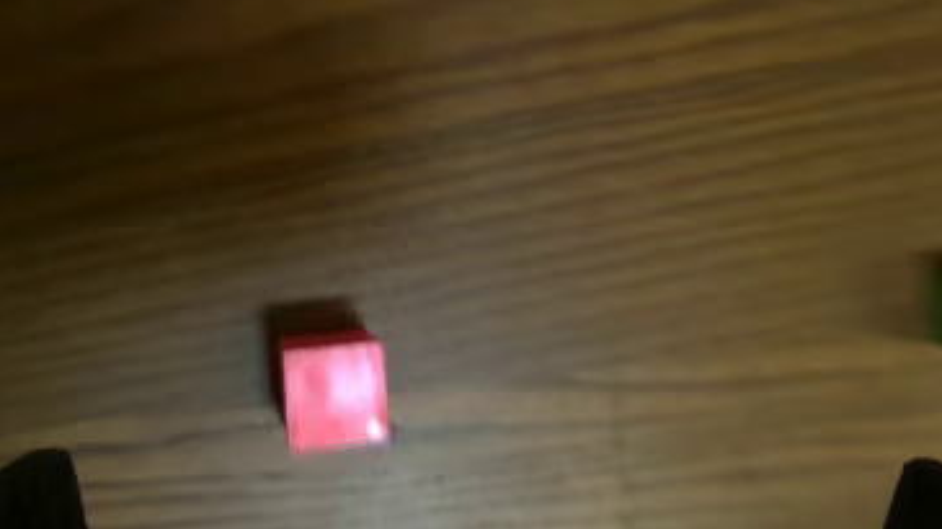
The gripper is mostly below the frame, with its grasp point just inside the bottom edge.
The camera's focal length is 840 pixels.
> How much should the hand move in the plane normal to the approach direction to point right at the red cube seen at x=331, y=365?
1.8 inches left and 2.7 inches down.
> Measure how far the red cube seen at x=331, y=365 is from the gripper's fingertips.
About 5.5 inches.
